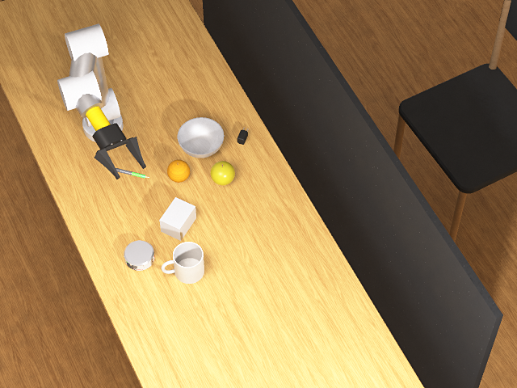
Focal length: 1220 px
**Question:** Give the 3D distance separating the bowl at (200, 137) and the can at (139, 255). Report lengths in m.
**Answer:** approx. 0.46 meters

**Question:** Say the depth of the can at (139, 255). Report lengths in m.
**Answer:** approx. 3.44 meters

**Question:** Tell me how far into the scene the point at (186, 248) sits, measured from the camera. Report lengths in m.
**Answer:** approx. 3.43 meters

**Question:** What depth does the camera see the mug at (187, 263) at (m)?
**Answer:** approx. 3.46 meters

